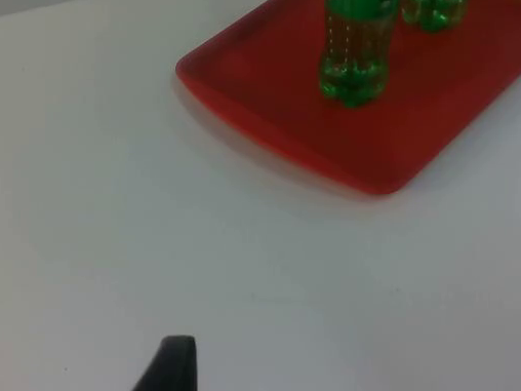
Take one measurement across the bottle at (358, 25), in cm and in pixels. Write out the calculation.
Real size ~ 5.5 cm
Opposite edges: (326, 23), (393, 28)
Size in the image = sqrt((393 - 326)**2 + (28 - 23)**2) = 67 px
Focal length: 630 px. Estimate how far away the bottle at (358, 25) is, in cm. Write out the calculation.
Distance from the camera = focal length * real size / size in the image = 630 * 5.5 / 67 = 51.7 cm
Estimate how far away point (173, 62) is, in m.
0.646
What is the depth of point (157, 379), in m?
0.097
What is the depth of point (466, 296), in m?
0.449
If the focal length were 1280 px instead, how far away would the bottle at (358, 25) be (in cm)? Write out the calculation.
Distance from the camera = focal length * real size / size in the image = 1280 * 5.5 / 67 = 105.1 cm
